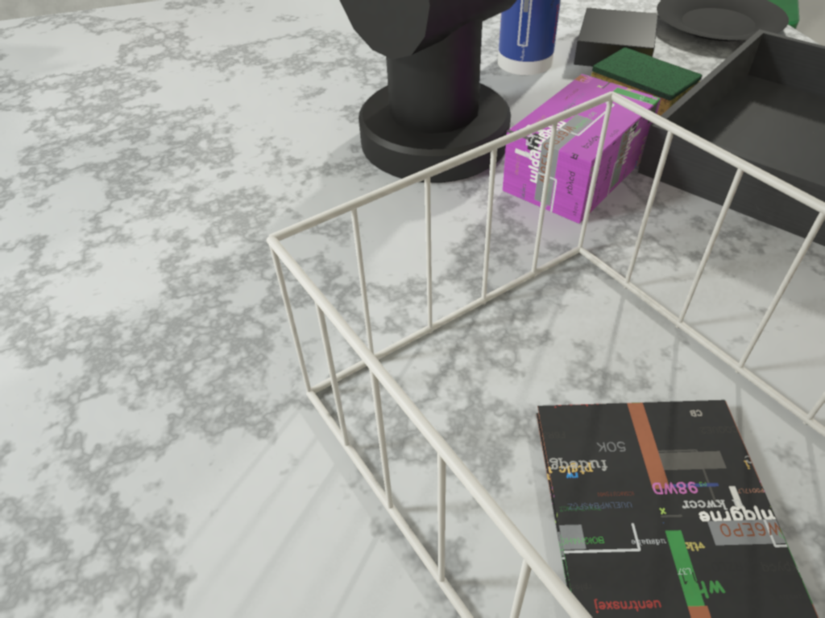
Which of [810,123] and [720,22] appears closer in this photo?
[810,123]

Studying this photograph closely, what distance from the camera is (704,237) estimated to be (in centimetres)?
51.6

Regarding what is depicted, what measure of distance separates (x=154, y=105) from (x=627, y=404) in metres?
0.579

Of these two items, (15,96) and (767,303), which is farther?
(15,96)

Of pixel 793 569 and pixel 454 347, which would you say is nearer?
pixel 793 569

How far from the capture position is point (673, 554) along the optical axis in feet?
1.089

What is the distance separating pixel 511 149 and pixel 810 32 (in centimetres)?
281.7

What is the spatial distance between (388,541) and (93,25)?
0.815 m

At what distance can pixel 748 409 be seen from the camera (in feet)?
1.320

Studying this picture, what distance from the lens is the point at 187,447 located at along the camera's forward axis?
0.397 meters

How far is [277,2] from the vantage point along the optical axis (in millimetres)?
881

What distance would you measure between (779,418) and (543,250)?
20.3 cm

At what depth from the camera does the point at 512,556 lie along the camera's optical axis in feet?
1.126

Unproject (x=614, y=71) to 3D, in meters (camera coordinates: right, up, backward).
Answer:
(0.207, 0.244, -0.657)

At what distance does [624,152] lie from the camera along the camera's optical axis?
54.0 centimetres

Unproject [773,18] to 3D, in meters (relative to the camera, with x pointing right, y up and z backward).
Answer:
(0.433, 0.349, -0.767)

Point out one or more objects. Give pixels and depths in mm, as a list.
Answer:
- box (578, 148): 501 mm
- sponge (647, 76): 648 mm

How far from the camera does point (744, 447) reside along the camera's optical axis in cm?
37.4
